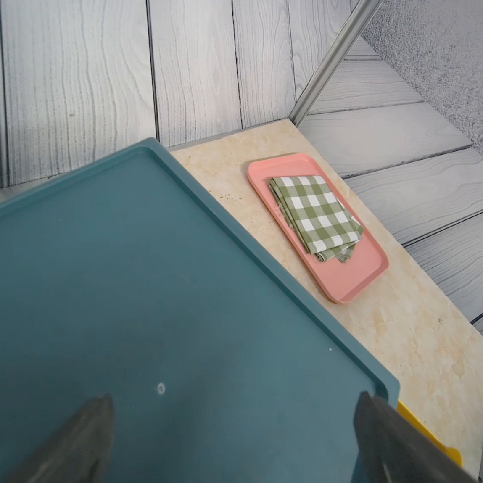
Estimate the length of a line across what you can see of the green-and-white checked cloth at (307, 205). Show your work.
Physical size ~ 19.2 cm
Opposite edges: (284, 177), (349, 256)
Apparent size = sqrt((349 - 284)**2 + (256 - 177)**2) = 102 px
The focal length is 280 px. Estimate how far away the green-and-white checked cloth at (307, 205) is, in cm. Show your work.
Distance from the camera = focal length * physical size / apparent size = 280 * 19.2 / 102 = 52.7 cm
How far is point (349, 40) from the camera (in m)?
0.618
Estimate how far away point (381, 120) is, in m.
0.654
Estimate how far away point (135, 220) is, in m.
0.148
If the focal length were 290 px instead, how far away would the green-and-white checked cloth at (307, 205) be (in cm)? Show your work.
Distance from the camera = focal length * physical size / apparent size = 290 * 19.2 / 102 = 54.6 cm
